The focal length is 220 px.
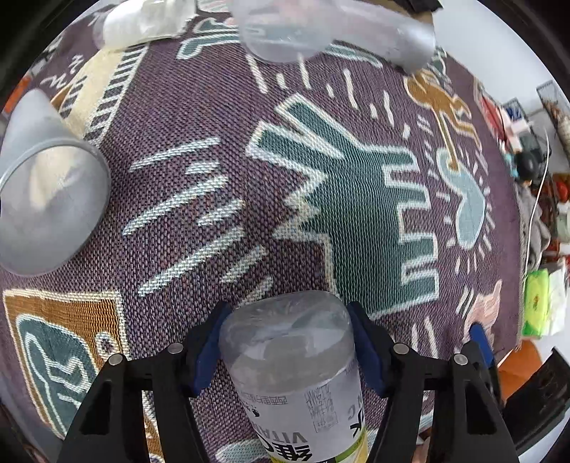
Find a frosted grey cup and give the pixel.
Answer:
[46, 185]

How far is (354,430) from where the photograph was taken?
3.00 inches

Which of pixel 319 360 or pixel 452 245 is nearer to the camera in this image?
pixel 319 360

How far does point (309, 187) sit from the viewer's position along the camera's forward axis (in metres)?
0.14

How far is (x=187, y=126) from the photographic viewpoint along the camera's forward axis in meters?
0.12

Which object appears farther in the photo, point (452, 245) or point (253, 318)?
point (452, 245)

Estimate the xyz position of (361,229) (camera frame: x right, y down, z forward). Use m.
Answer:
(0.052, -0.012, 0.147)

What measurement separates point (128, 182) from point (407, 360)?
18.1cm

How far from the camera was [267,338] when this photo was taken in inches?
3.16

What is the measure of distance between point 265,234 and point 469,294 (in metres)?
0.22

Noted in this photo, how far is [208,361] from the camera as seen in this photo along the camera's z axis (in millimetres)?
79

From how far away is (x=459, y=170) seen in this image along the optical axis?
0.619 ft

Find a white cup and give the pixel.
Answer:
[139,21]

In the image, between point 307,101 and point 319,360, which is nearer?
point 319,360

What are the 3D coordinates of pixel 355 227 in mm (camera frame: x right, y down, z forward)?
(48, -14, 146)

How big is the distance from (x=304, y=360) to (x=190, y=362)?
0.04 m

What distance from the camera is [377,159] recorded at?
6.17 inches

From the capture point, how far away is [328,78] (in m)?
0.16

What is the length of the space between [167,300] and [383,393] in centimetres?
12.2
